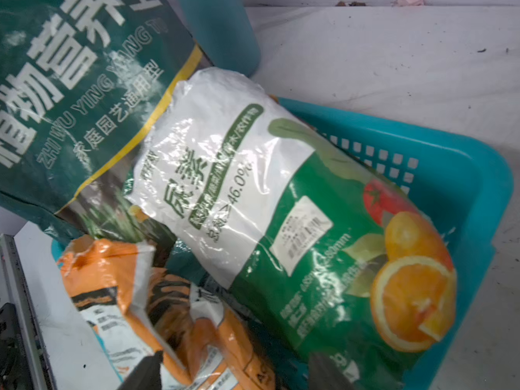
Which half of the frame is the better place to drop a tool that must not touch the part of the orange bag @ column 114, row 282, left or right? right
In standard image coordinates, is the x value of the teal basket @ column 458, row 185 greater than half the image width? yes
